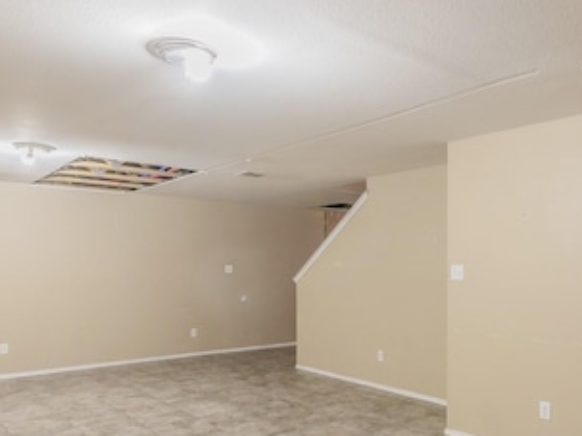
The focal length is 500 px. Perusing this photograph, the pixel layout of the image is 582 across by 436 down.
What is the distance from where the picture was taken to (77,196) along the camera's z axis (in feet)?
24.6

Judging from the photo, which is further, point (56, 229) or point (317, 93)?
point (56, 229)

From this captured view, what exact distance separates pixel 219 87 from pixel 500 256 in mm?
2384

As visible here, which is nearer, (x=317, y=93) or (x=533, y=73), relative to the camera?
(x=533, y=73)

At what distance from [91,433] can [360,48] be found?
12.9ft

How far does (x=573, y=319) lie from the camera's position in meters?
3.24

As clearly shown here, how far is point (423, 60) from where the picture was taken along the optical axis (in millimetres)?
2594

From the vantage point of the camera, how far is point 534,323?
347 cm

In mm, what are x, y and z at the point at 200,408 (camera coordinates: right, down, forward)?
(-899, 1979, 5189)

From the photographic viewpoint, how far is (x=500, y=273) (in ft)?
12.3

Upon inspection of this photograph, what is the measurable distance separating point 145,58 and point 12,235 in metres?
5.17

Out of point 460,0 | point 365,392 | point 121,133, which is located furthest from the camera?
point 365,392

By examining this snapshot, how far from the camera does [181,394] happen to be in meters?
5.76

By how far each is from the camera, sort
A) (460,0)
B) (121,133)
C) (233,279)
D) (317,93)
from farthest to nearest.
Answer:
(233,279), (121,133), (317,93), (460,0)

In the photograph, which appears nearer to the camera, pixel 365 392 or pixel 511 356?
pixel 511 356

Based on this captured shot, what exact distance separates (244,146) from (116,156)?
145cm

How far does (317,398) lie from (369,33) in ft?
13.7

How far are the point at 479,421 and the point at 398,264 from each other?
6.99 feet

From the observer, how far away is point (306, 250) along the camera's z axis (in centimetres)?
953

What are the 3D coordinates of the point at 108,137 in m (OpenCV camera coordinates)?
(-1.46, -0.64, 4.52)

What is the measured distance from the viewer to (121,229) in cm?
777

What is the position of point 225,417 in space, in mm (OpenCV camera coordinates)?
(-605, 1945, 4820)

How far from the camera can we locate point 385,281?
5745 millimetres
